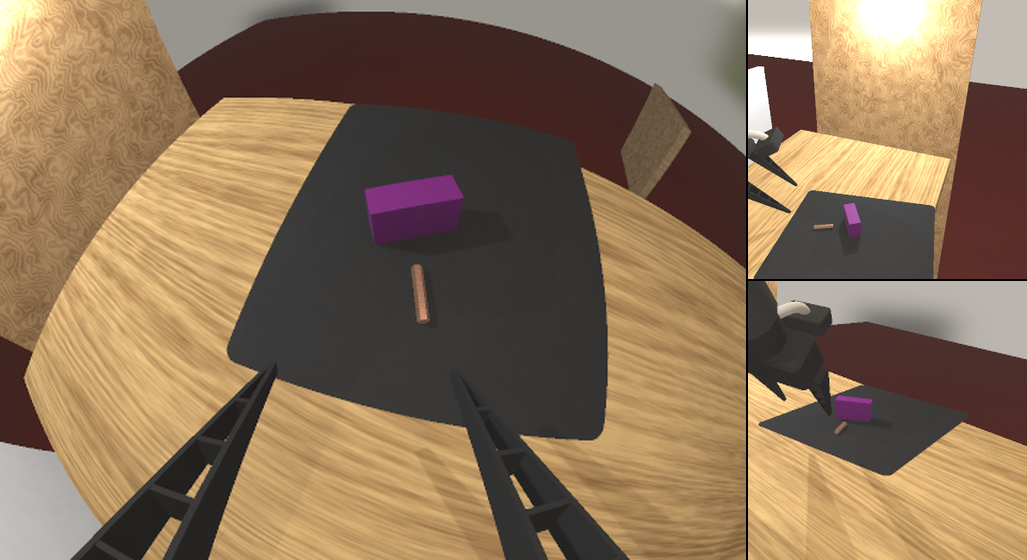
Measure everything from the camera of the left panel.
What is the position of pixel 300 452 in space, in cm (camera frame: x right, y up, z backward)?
(-4.5, -10.7, -16.2)

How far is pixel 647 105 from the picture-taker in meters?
1.06

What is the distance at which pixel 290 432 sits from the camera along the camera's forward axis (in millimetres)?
168

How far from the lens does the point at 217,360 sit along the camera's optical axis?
19.3cm

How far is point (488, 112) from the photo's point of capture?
66.05 inches

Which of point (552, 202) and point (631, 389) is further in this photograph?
point (552, 202)

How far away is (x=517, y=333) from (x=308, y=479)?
166 millimetres

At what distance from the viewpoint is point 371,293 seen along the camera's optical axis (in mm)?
208

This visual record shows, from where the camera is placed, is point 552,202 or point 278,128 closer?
point 552,202

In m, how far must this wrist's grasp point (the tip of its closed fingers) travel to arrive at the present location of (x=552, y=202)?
0.23

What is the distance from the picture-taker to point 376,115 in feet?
1.02

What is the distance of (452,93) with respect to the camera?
1.81m

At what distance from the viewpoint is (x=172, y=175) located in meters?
0.30

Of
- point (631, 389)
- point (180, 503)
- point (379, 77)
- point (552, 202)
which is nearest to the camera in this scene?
point (180, 503)

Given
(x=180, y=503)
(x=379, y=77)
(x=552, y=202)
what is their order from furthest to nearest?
(x=379, y=77) → (x=552, y=202) → (x=180, y=503)

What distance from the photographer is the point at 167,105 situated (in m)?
0.40

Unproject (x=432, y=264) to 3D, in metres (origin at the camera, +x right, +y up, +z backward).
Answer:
(0.043, 0.011, -0.214)

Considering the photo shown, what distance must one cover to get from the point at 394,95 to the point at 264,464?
218.6 cm

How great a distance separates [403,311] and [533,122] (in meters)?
2.07

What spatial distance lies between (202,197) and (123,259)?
116 millimetres

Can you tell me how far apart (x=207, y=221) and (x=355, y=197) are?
0.479 ft

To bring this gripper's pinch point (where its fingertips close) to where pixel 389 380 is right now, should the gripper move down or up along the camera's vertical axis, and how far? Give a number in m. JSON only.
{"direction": "down", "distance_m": 0.022}

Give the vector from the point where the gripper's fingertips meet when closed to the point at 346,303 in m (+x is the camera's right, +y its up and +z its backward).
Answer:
(-0.015, 0.024, -0.079)

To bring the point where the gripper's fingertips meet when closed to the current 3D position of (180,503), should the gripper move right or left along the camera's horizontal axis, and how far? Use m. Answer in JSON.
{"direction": "left", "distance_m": 0.044}

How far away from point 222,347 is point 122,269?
17.8cm

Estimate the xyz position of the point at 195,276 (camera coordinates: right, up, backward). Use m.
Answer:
(-0.153, 0.003, -0.229)

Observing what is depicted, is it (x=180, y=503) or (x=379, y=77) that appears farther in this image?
(x=379, y=77)
